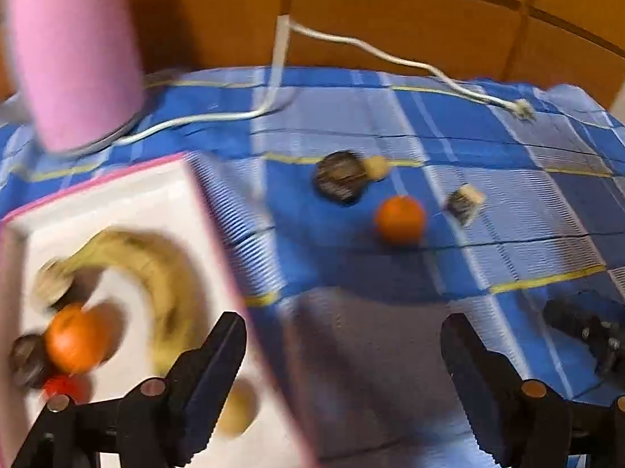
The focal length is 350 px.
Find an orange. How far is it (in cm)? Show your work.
Position in the image: (401, 219)
Opposite edges: (374, 220), (426, 220)
Size in the image = 426 - 374 = 52 px
Actual size ≈ 3.9 cm
Distance = focal length · actual size / size in the image = 350 · 3.9 / 52 = 26.2 cm
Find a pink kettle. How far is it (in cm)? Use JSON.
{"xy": [68, 41], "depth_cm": 20.8}
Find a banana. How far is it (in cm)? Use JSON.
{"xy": [151, 257], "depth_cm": 19.6}
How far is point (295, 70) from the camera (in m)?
0.446
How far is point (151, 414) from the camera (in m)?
0.061
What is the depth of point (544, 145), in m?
0.430
